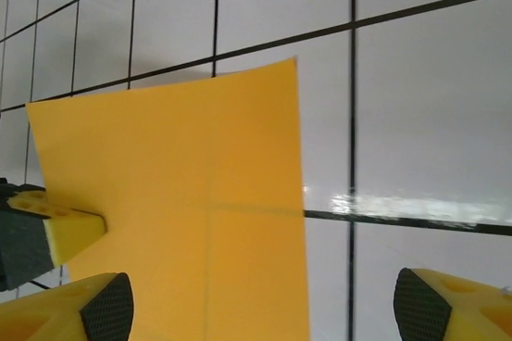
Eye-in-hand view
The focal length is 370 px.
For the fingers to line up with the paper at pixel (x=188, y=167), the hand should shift 49 mm to the left.
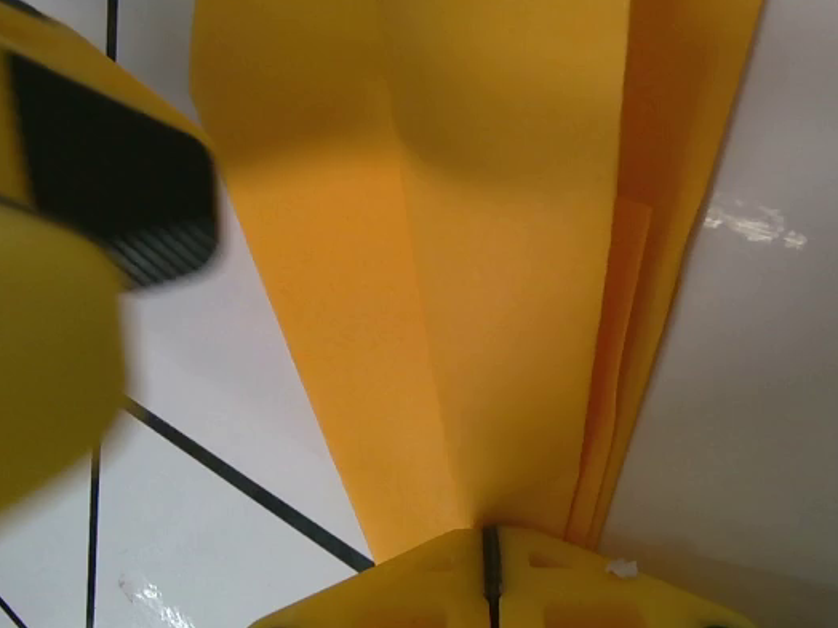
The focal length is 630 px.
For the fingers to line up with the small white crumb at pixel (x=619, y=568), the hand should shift 15 mm to the right.
